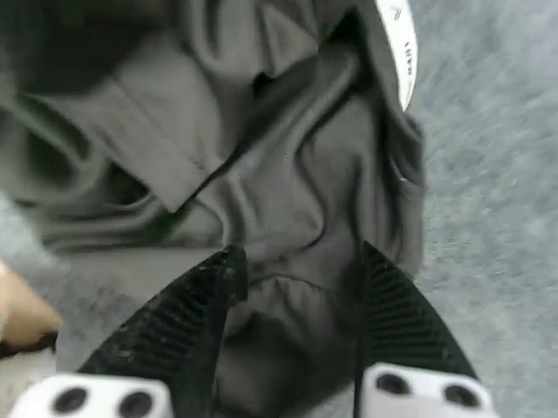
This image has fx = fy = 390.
(1) Work out which of pixel (432, 266) and pixel (398, 282) is closer to the camera.
Solution: Pixel (398, 282), I think.
(2) depth of pixel (266, 173)
No need to be exact.
Solution: It's about 15 centimeters away.
(3) Identify whichever of pixel (461, 371) and pixel (450, 152) lies farther from the camera.
Solution: The more distant is pixel (450, 152).
(4) Give me the range from the camera to pixel (257, 196). No need to be exact.
Solution: Roughly 15 centimeters.
(5) How far off is pixel (266, 173) from pixel (101, 353)? No need to be exact.
Solution: About 9 centimeters, straight-line.
